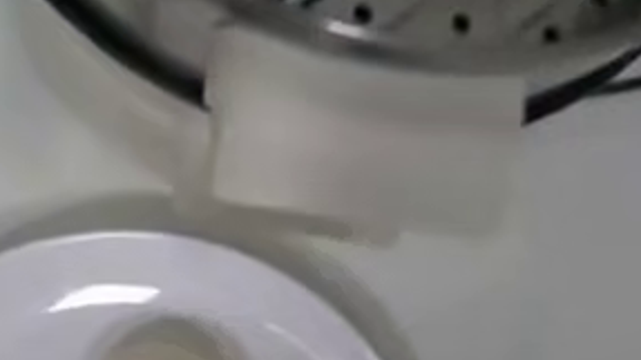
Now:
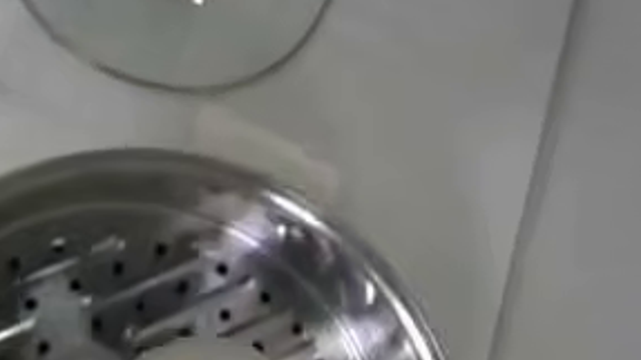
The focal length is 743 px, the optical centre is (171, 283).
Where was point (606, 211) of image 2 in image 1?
out of view
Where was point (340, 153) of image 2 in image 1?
out of view
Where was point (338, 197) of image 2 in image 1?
out of view
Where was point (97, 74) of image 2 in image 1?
out of view
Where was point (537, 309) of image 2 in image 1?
out of view
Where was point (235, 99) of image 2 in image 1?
out of view
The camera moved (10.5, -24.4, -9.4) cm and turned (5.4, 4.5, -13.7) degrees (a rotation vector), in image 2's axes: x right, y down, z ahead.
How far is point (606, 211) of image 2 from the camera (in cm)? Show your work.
Same point in image 1: out of view, so can't triangulate
Estimated depth: about 55.6 cm
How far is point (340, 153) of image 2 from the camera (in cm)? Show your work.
Same point in image 1: out of view, so can't triangulate
Estimated depth: about 61.9 cm
